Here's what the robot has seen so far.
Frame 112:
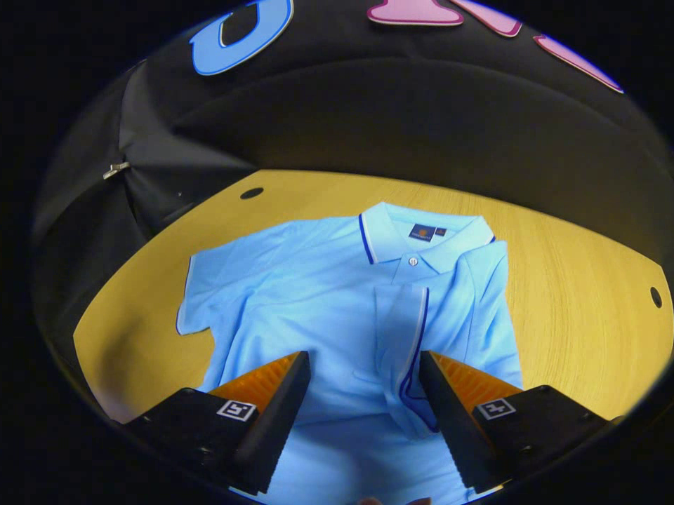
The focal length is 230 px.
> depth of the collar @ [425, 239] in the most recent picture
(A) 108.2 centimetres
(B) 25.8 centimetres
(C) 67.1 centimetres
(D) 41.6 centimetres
B
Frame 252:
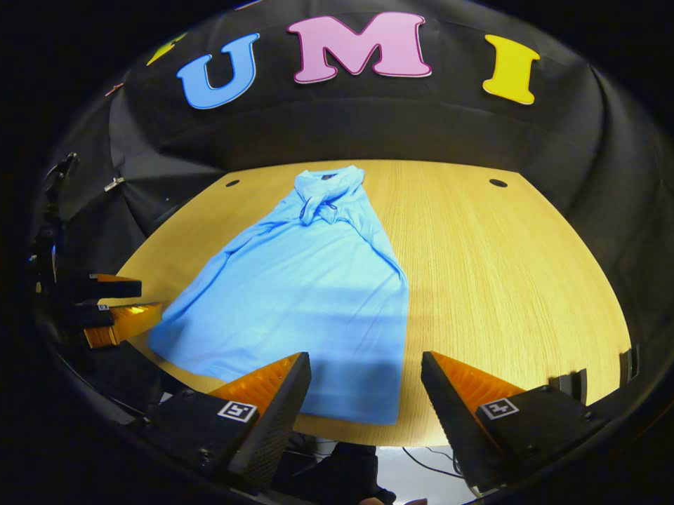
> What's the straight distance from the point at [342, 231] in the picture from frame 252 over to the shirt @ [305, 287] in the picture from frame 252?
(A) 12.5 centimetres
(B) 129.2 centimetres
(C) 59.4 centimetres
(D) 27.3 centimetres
A
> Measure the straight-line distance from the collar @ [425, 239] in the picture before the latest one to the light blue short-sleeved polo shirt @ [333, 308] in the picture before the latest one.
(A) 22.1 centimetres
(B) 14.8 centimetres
B
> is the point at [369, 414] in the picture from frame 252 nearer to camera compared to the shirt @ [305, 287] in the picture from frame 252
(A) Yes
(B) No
A
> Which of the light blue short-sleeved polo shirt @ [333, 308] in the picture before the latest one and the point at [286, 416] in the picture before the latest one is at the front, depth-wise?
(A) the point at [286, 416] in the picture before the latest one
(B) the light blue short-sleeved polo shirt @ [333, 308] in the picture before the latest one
A
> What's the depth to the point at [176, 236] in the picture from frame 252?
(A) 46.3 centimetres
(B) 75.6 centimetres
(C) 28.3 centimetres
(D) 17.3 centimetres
A
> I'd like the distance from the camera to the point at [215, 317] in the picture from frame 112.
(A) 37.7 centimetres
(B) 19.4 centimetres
B
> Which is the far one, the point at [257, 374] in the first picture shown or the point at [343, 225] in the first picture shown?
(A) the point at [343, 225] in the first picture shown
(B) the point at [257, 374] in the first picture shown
A
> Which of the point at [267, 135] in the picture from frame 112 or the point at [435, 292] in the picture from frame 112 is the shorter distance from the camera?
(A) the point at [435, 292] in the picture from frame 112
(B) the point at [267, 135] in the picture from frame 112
A
